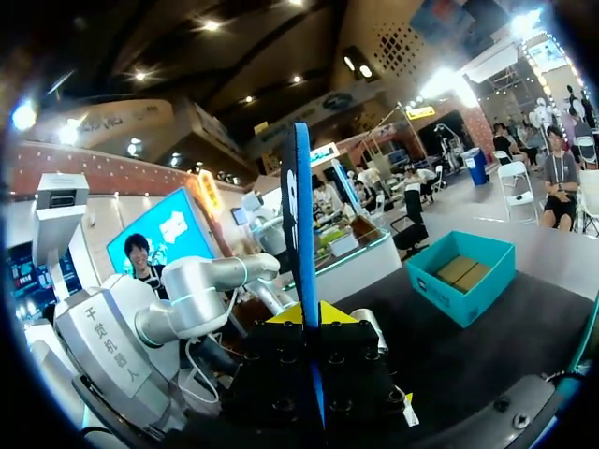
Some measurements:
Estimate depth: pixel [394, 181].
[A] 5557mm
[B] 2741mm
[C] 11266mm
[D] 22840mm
A
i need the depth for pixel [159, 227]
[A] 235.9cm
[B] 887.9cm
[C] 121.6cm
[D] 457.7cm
C
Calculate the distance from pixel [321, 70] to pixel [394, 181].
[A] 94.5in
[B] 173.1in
B
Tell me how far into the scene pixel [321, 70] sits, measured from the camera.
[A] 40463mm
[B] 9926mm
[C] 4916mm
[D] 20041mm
C
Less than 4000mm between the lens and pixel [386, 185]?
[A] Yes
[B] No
B
